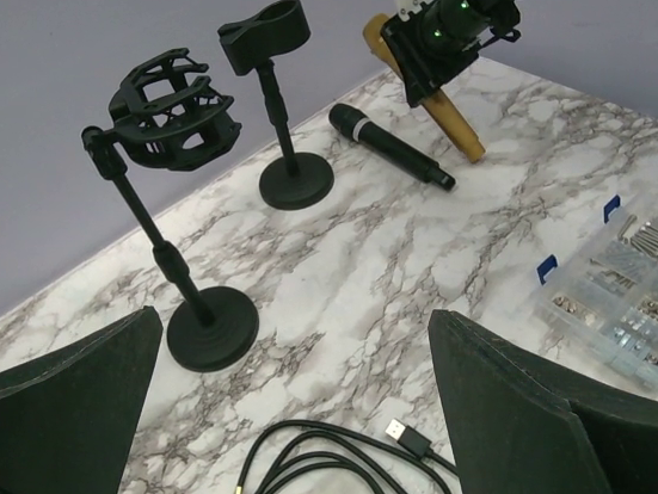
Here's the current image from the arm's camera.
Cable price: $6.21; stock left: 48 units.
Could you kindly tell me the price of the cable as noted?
The cable's noted price is $6.21.
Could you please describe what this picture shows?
A gripper's dark fingers are over a marble-patterned surface holding two black round-based stands, a black microphone, a coiled USB cable, a clear compartment box of small metal parts, and a tan stick-like object touching a dark device at the top.
How far does the camera sit from the clip stand near (275, 94)? Answer in a sentence.
The clip stand near (275, 94) has a depth from the camera of 57.7 cm.
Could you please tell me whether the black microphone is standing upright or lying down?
The black microphone is lying down on the marbled surface.
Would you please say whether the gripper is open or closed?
It is open.
Of the surface at (542, 413) and the shock-mount stand near (165, 122), which sits deeper in the scene? Answer in a sentence.
Out of the surface at (542, 413) and the shock-mount stand near (165, 122), the one further from the camera is the shock-mount stand near (165, 122).
